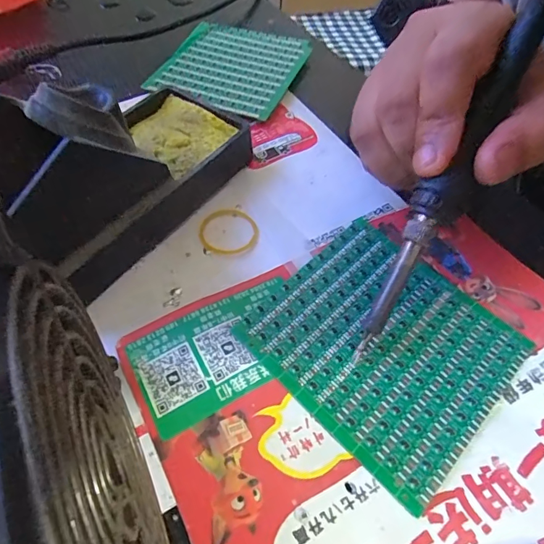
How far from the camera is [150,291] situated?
20.7cm

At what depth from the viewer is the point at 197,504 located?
15.9 centimetres

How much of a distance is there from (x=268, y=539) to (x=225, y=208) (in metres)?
0.159

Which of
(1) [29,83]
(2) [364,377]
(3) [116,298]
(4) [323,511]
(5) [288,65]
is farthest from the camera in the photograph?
(5) [288,65]

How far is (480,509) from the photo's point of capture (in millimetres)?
161

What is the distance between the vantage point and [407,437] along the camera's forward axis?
17.2 centimetres

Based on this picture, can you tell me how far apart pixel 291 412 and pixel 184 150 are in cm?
15.4

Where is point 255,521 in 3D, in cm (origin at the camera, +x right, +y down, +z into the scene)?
(-0.6, 8.9, 15.5)

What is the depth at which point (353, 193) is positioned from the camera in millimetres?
251

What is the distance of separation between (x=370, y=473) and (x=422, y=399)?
3.8cm

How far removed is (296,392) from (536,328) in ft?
0.386

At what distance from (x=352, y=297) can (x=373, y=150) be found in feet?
0.228

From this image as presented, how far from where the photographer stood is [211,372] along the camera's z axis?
18.2 centimetres

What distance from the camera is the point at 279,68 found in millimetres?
309

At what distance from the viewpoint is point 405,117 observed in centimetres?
17.7

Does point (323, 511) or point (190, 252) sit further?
point (190, 252)

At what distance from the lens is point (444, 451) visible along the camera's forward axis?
0.170 meters

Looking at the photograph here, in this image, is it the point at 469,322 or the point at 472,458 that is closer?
the point at 472,458

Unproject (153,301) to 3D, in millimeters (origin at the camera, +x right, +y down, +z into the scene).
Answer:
(-58, 14, 204)

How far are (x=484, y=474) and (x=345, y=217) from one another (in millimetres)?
136

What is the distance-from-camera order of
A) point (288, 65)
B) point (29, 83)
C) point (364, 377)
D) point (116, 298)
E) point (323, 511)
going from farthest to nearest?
point (288, 65) → point (29, 83) → point (116, 298) → point (364, 377) → point (323, 511)

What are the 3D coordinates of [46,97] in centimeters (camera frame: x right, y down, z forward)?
(-9.2, -7.1, 16.7)

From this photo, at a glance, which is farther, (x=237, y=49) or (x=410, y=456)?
(x=237, y=49)
